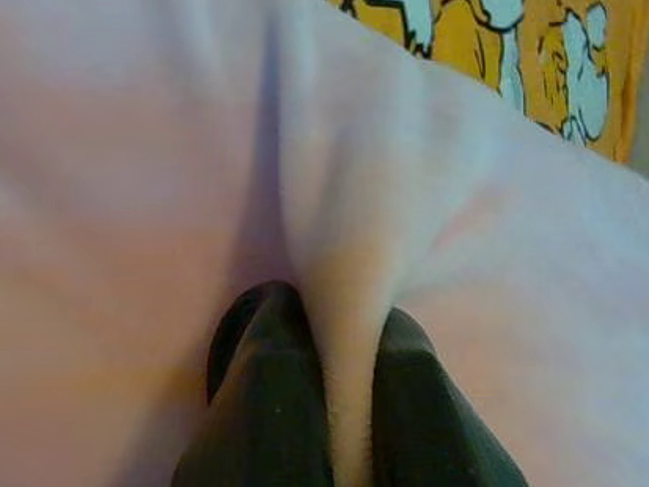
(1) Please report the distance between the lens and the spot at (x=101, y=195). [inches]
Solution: 3.9 in
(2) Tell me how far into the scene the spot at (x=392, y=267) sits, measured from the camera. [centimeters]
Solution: 8.6 cm
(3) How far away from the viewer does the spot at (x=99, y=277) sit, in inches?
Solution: 3.8 in
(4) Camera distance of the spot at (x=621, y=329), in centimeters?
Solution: 15.2 cm
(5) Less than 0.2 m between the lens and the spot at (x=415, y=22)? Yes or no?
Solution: no
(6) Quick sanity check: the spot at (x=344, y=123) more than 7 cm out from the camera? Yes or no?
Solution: yes
